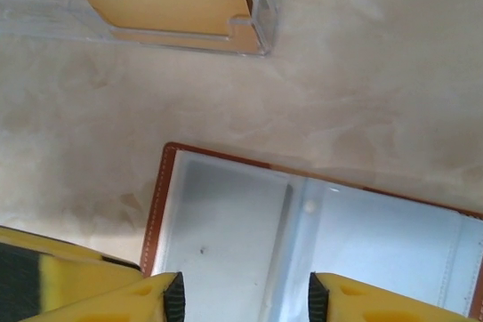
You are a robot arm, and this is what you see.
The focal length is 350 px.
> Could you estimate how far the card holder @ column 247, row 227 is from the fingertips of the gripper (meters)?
0.073 m
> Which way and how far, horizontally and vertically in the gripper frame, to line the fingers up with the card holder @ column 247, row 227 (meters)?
right: 0.001 m and down: 0.030 m
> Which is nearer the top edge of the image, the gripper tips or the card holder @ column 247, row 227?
the card holder @ column 247, row 227
